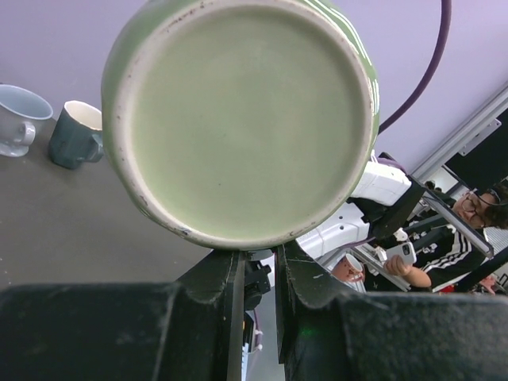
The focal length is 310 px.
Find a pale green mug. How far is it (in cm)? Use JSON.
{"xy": [240, 103], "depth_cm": 8.0}
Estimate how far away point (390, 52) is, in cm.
66.7
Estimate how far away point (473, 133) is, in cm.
71.0
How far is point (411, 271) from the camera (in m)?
1.329
